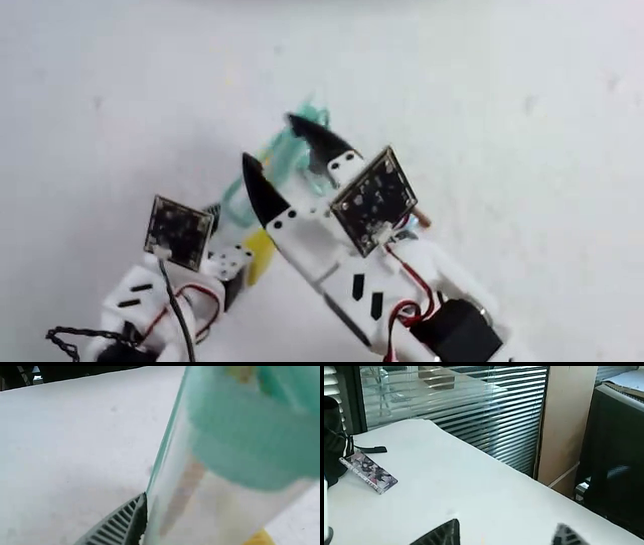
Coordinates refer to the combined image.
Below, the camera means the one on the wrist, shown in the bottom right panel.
What's the real length of the small printed card at (369,472), longest dimension?
approximately 3.8 inches

